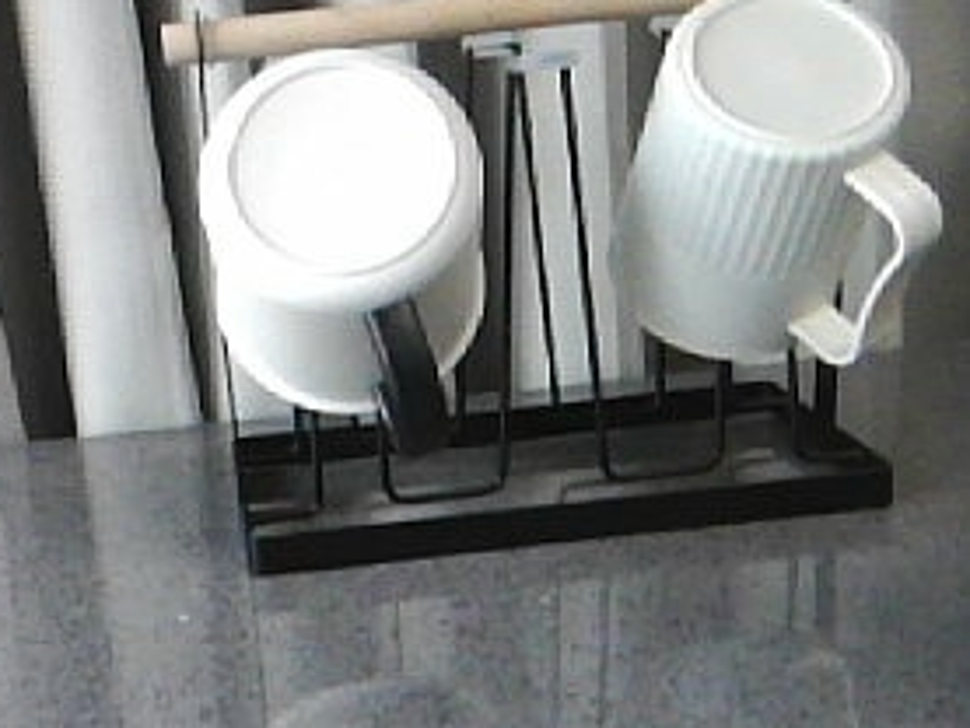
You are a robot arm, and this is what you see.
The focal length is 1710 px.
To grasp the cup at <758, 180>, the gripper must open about 4 inches.
